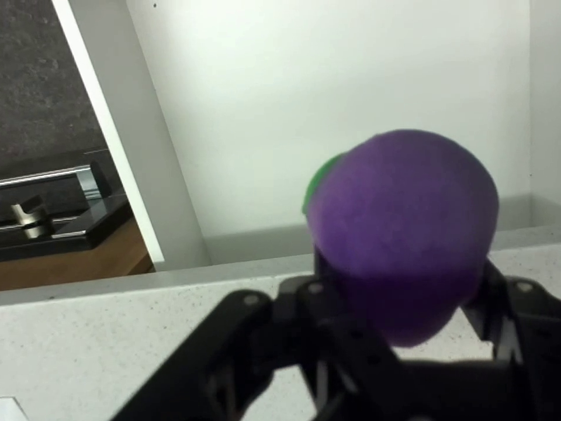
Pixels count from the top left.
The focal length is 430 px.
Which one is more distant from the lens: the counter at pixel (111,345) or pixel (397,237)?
the counter at pixel (111,345)
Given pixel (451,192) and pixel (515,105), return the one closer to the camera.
pixel (451,192)
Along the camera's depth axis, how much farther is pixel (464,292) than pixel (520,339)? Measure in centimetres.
3.8 centimetres
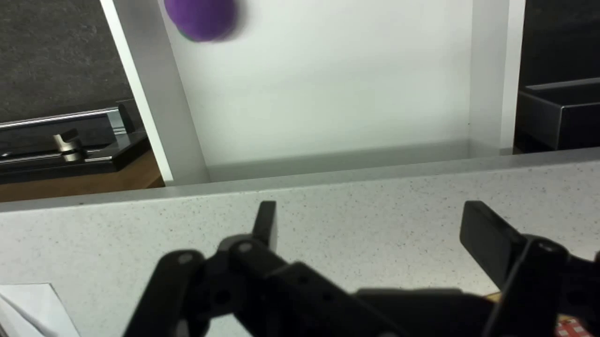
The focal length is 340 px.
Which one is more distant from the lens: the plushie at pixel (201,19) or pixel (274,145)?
pixel (274,145)
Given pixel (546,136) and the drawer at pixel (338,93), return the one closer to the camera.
pixel (546,136)
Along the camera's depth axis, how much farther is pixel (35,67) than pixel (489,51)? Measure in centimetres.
90.1 centimetres
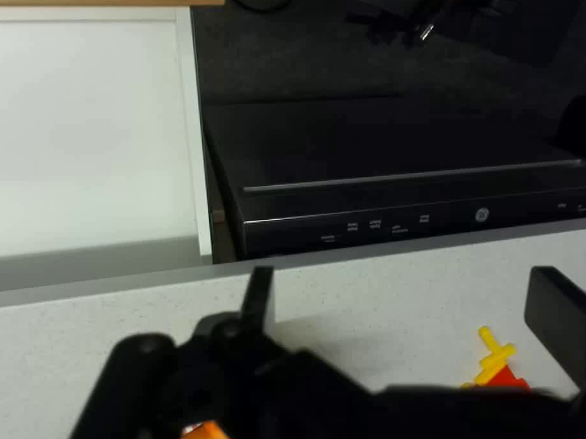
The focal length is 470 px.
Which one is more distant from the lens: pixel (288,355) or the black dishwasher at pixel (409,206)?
the black dishwasher at pixel (409,206)
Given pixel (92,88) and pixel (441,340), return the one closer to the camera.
pixel (92,88)
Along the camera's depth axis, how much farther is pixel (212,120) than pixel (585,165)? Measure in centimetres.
30.7 centimetres
